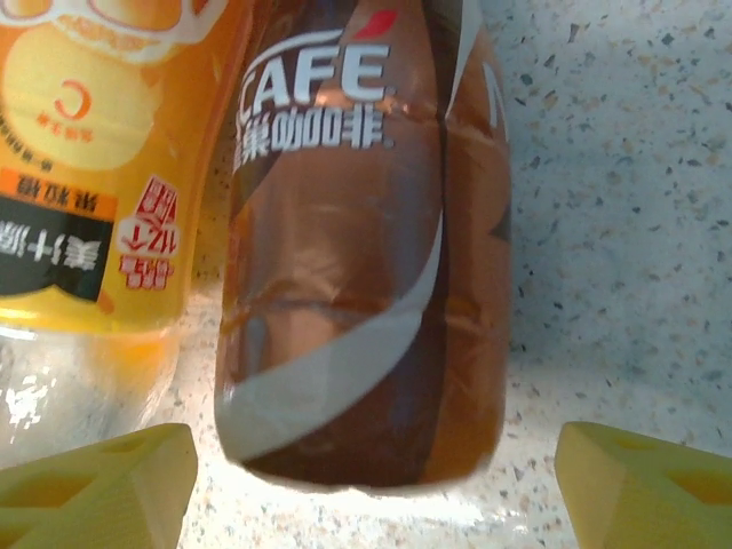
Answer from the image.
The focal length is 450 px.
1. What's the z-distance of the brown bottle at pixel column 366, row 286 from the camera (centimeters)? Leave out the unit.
7
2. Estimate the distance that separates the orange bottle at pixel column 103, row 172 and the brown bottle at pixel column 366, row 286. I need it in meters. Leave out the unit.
0.07
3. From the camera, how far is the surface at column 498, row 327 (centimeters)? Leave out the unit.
8
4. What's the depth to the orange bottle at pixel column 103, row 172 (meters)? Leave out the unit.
0.10
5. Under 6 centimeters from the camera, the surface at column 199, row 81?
No.
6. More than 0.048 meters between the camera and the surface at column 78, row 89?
Yes.
